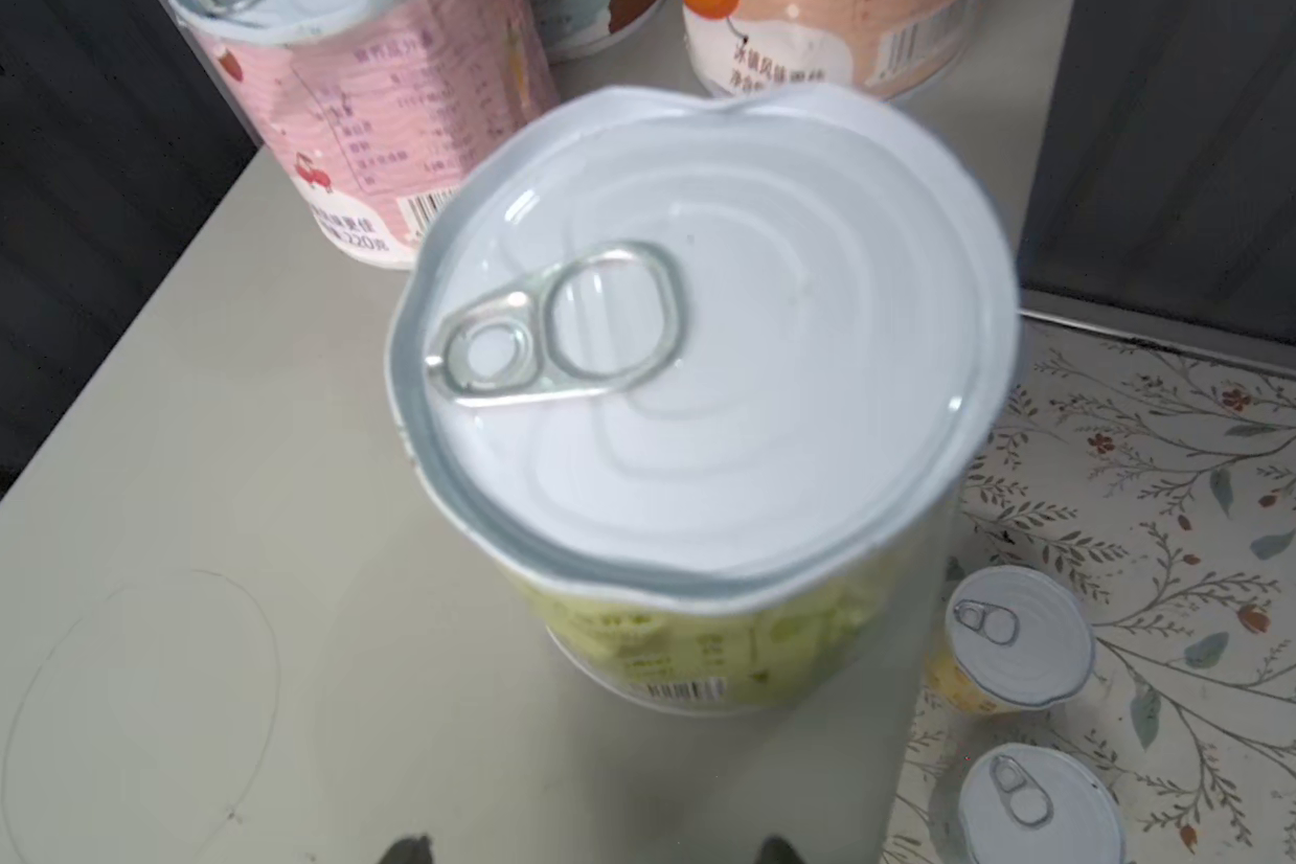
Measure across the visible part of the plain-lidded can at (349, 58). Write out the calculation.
Actual span ≈ 6.4 cm
Opposite edges: (229, 86), (530, 18)
Span in the image = sqrt((530 - 229)^2 + (86 - 18)^2) = 309 px
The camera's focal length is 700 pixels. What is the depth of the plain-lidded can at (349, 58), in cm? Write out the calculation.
Depth = focal length * actual span / span in the image = 700 * 6.4 / 309 = 14.5 cm
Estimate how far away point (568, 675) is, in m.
0.132
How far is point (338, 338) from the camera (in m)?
0.178
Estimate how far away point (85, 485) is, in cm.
17.3
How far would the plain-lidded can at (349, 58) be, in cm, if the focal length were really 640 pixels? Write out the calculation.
Depth = focal length * actual span / span in the image = 640 * 6.4 / 309 = 13.3 cm
